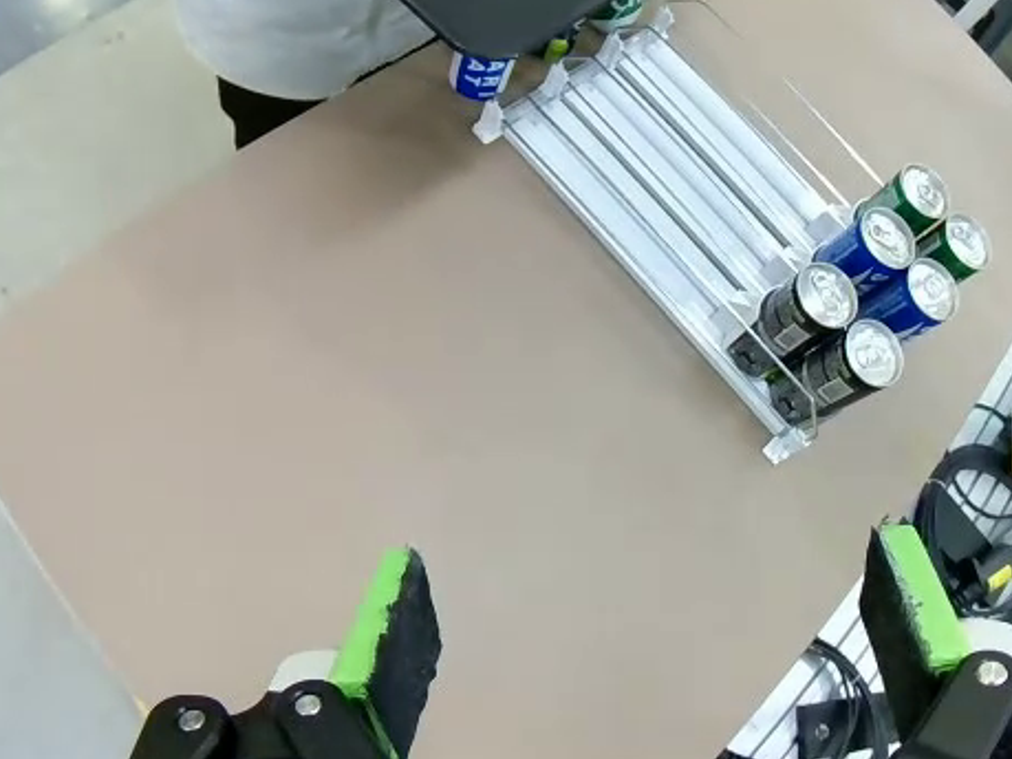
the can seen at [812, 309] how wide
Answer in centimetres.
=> 4.9 centimeters
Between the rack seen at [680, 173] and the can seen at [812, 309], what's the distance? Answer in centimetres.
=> 21.7 centimeters
